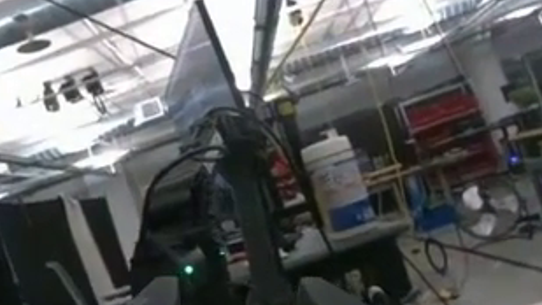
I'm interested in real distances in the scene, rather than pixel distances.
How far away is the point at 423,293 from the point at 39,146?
3192mm

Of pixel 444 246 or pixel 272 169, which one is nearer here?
pixel 272 169

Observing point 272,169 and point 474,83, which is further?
point 474,83

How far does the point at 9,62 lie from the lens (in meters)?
4.190

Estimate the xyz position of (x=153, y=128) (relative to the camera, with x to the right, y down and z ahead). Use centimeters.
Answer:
(-101.5, -20.3, 482.9)

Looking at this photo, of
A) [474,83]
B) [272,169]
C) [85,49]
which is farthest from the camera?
[474,83]

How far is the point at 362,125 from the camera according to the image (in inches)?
204.64

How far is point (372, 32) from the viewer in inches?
203.55

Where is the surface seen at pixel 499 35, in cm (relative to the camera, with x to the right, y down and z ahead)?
(180.9, -92.9, 500.4)

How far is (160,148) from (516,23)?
3.043 metres

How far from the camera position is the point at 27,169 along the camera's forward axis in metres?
4.515

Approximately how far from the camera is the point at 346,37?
517.4cm

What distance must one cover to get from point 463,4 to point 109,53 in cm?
296.7

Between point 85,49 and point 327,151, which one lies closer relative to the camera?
point 327,151

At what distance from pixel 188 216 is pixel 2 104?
4392mm

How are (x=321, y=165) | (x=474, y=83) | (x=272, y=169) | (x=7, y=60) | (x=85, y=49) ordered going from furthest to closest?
1. (x=474, y=83)
2. (x=85, y=49)
3. (x=7, y=60)
4. (x=321, y=165)
5. (x=272, y=169)

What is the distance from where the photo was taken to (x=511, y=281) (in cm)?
382.7

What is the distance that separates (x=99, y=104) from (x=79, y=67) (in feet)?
1.122

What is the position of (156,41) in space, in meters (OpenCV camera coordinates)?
(-0.931, -0.899, 4.601)

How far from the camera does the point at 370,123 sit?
5.193 metres

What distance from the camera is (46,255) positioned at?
3573mm

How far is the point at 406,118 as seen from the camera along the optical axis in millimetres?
5145

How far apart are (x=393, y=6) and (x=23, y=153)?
3.364 m
